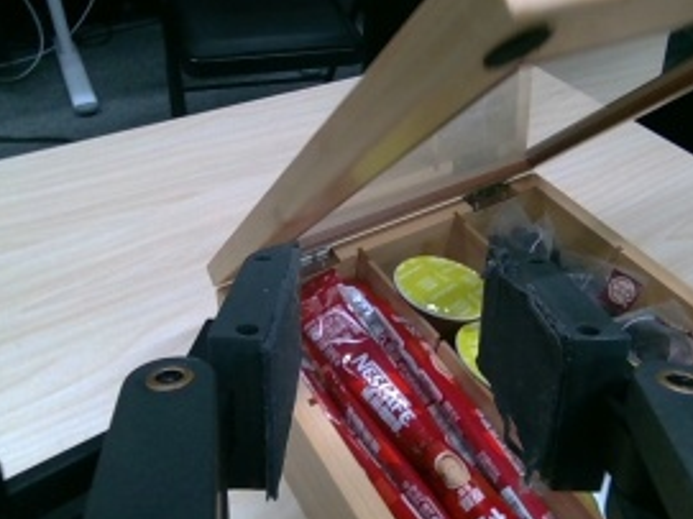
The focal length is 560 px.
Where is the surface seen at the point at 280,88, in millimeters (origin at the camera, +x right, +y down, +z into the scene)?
(-211, -544, 1767)

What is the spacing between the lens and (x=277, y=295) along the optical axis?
8.7 cm

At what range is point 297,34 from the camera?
46.43 inches

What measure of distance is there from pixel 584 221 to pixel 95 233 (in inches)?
13.20

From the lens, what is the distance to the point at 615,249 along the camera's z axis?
325 mm

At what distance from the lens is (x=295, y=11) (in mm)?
1264

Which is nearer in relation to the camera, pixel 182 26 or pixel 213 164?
pixel 213 164

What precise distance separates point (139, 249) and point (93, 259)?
0.102 ft

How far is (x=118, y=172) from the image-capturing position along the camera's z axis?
18.03 inches

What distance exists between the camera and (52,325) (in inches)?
13.50

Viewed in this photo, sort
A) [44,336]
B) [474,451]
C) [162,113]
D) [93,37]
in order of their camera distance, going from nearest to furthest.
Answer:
[474,451], [44,336], [162,113], [93,37]

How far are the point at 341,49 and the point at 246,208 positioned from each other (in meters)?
0.86

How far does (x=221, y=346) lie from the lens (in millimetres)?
75

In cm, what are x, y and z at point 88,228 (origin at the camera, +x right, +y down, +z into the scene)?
(-19.0, -2.2, 40.7)

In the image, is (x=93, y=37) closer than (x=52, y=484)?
No

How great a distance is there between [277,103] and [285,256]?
49.0 centimetres

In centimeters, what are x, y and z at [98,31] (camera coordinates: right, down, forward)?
(-91.1, -83.7, 203.8)

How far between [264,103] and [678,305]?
16.20 inches

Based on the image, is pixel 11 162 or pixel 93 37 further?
pixel 93 37

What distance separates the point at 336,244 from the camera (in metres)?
0.30

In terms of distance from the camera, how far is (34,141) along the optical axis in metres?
1.53

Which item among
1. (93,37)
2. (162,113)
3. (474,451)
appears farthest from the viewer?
(93,37)

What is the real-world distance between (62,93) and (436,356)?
1.84 metres
